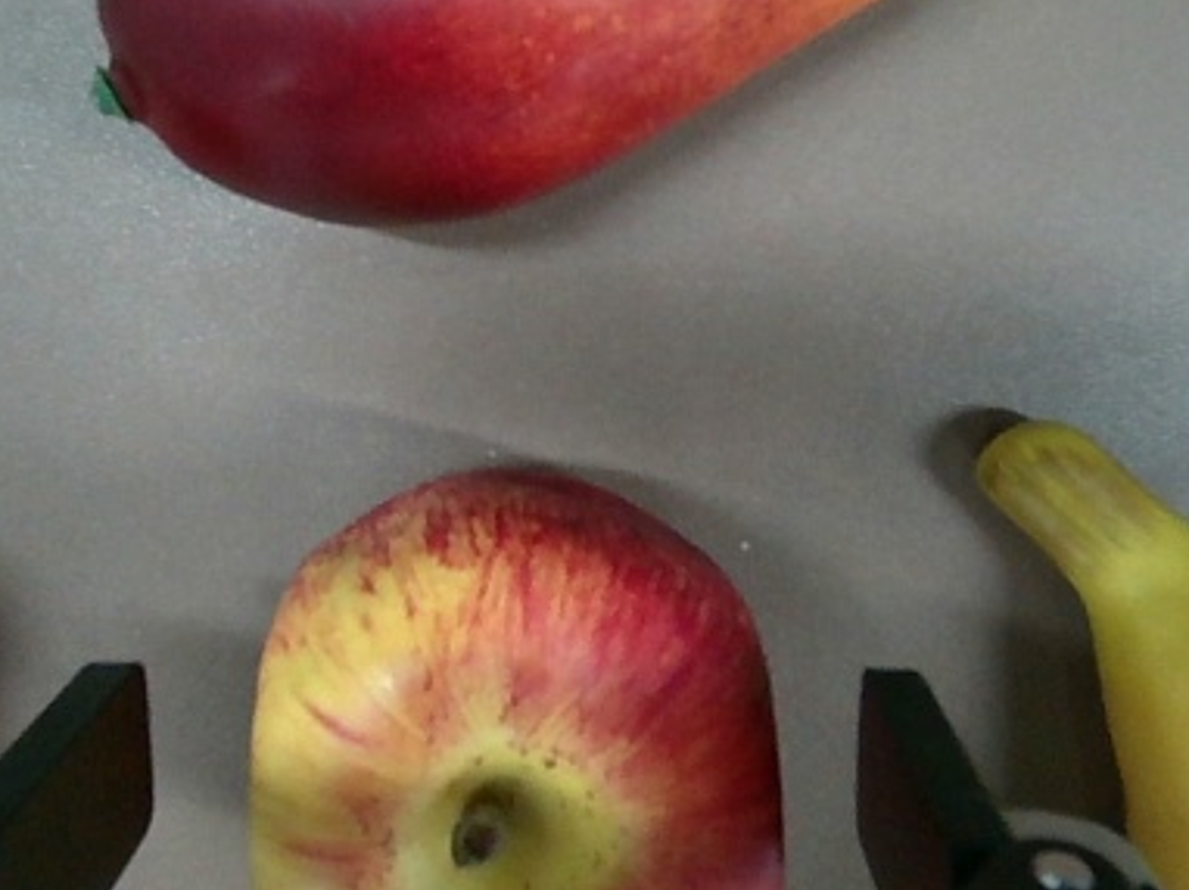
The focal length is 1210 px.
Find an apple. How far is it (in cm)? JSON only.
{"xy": [518, 798], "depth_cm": 13.5}
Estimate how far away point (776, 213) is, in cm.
19.5
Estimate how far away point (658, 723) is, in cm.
13.2
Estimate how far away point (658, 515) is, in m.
0.196
